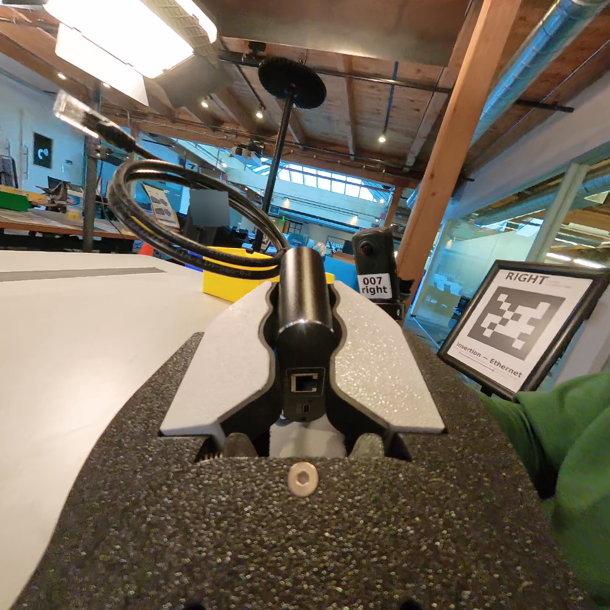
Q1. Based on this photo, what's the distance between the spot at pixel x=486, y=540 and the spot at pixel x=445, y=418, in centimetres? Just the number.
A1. 2.5

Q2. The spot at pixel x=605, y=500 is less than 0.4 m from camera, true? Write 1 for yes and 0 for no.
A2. 1

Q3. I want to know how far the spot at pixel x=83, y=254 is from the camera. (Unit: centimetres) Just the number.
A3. 63.4

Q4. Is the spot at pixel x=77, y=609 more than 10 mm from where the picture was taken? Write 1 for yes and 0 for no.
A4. 1

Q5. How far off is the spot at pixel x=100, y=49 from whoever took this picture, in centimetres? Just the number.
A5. 57.9

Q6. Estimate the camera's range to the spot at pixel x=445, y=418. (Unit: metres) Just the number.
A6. 0.065

